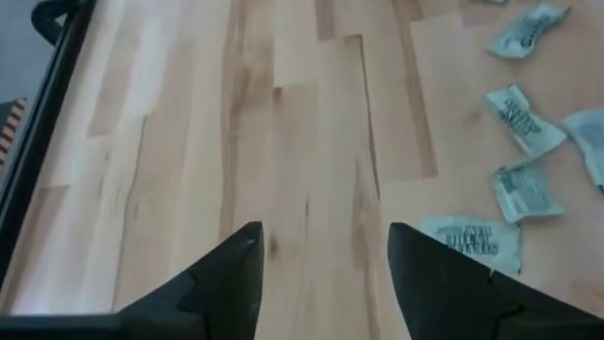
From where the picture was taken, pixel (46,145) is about 41.3 cm away.
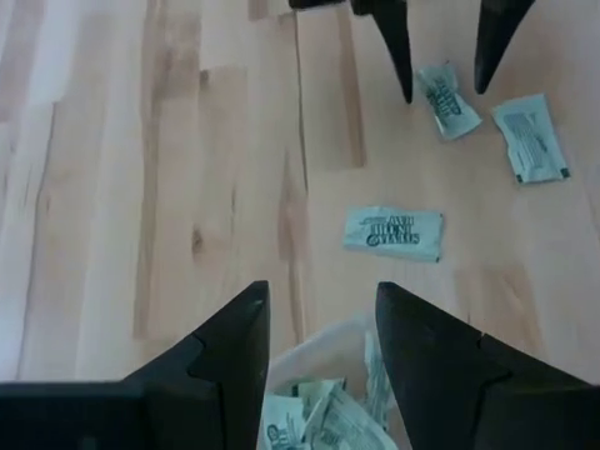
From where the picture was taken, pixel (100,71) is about 36.7 cm away.
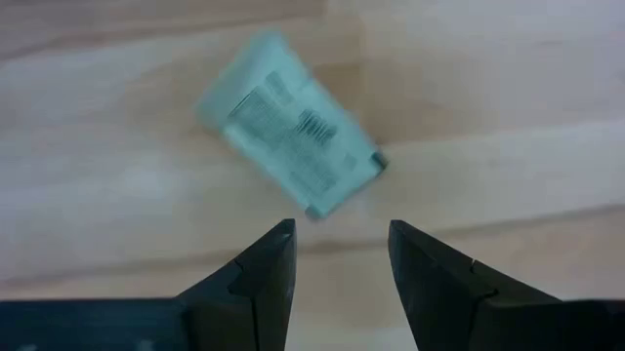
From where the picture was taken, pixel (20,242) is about 12.9 cm away.
